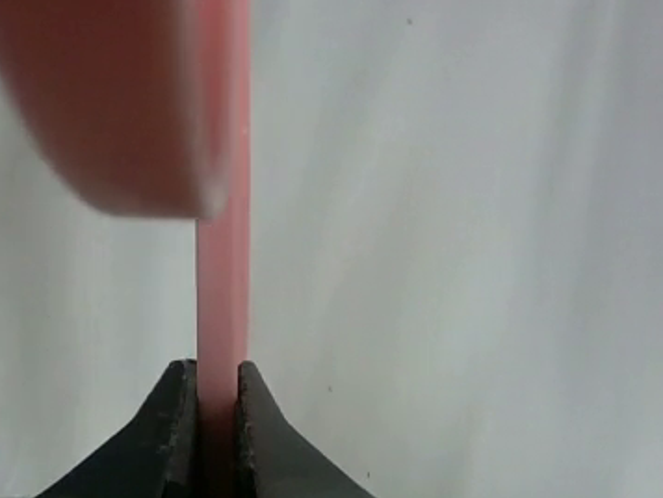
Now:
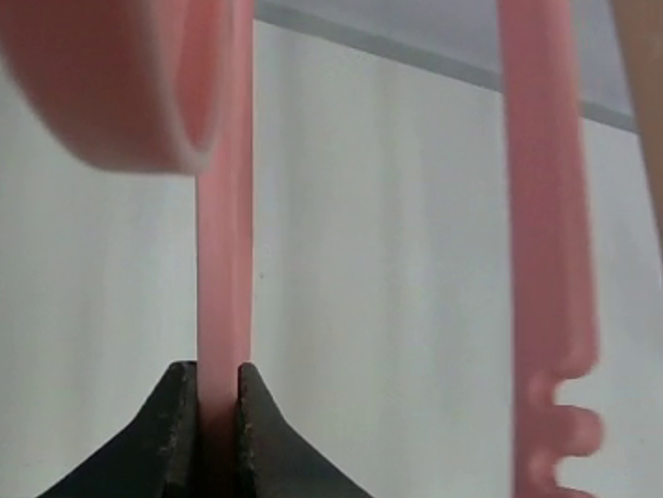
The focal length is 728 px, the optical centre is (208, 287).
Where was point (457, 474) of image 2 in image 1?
[583, 352]
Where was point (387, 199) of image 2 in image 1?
[571, 6]
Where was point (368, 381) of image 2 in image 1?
[505, 201]
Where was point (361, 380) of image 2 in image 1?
[496, 195]
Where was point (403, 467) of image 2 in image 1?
[523, 318]
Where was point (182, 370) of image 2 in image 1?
on the gripper
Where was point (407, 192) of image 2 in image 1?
[596, 8]
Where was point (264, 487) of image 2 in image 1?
on the gripper
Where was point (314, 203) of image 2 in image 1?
out of view
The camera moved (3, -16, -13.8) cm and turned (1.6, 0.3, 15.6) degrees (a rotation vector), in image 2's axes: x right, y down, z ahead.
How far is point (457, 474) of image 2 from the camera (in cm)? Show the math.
In image 1: (583, 352)
Lens distortion: small
Without the rotation = (583, 352) rotated by (-1.6, -0.3, -15.6) degrees = (585, 269)
Parallax in y = 269 − 474 = -205 px
Pixels from centre = 269 − 287 = -18 px
Depth = (focal length × move down − pixels from centre × move ahead) ÷ parallax = (728 × (-16) − (-18) × (-13.8)) ÷ (-205) = (-11648 − 248.4) ÷ (-205) = -11896.4 ÷ (-205) = 58.0 cm
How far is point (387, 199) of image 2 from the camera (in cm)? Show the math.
In image 1: (571, 6)
Lens distortion: small
Without the rotation = (571, 6) rotated by (-1.6, -0.3, -15.6) degrees = (477, -56)
Parallax in y = -56 − 199 = -255 px
Pixels from centre = -56 − 287 = -343 px
Depth = (focal length × move down − pixels from centre × move ahead) ÷ parallax = (728 × (-16) − (-343) × (-13.8)) ÷ (-255) = (-11648 − 4733.4) ÷ (-255) = -16381.4 ÷ (-255) = 64.2 cm
